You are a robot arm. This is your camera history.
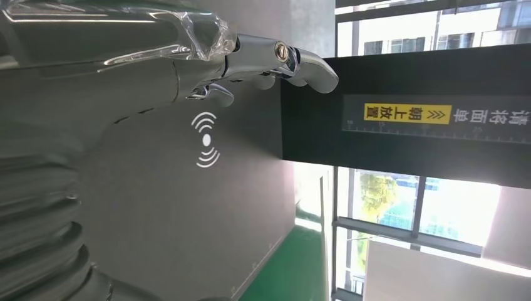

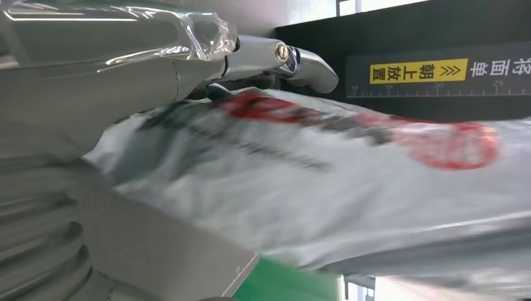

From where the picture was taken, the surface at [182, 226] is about 244 millimetres away.
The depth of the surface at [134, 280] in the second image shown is 205 millimetres.
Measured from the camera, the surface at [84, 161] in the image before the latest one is 174 millimetres away.
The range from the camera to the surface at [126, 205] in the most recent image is 197 millimetres.
